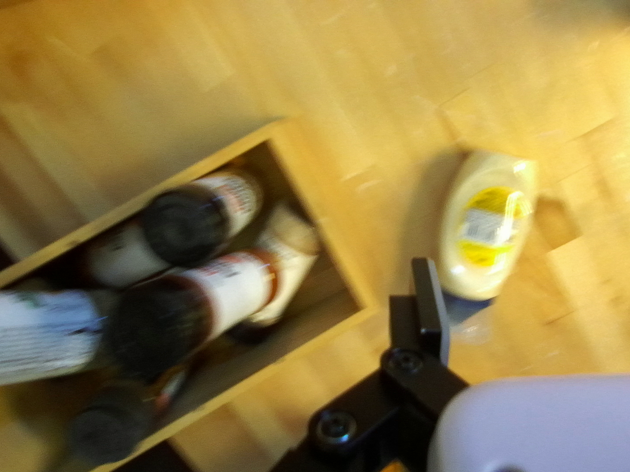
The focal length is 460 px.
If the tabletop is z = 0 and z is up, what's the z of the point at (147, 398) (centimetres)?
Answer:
Its height is 10.0 cm.
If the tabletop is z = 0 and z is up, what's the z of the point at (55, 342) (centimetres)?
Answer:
It's 12.4 cm up.
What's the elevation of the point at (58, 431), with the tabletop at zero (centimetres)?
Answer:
It's 7.2 cm up.
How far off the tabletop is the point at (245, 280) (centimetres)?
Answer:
Its height is 10.1 cm.
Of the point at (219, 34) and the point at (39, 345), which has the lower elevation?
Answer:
It's the point at (219, 34).
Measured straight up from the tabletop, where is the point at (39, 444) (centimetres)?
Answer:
It's 8.9 cm up.
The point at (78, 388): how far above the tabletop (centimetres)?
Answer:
Its height is 3.8 cm.
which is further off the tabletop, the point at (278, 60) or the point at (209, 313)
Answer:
The point at (209, 313) is higher.
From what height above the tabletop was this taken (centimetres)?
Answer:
The camera is at 35.5 cm.
